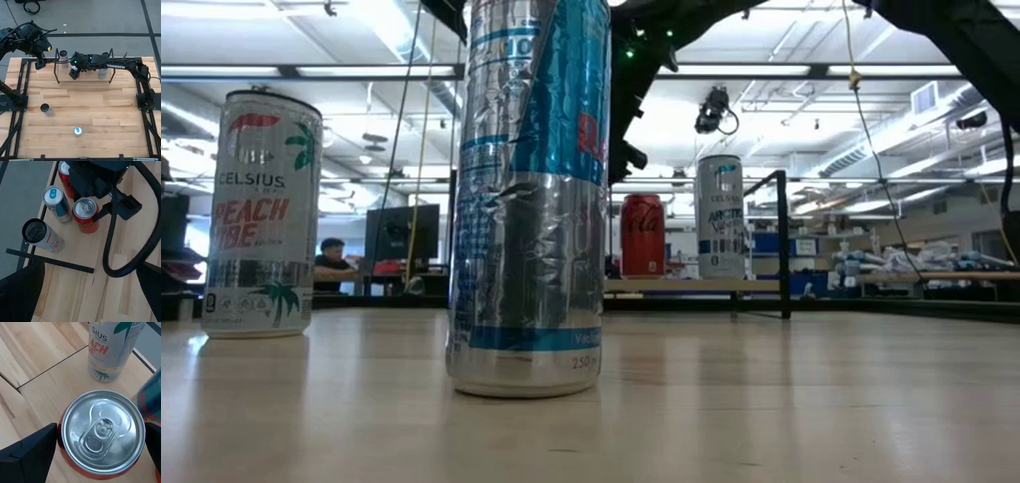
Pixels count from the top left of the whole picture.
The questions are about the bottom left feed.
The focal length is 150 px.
From the end effector fingertips to the red can at <100, 429> it is 12mm.
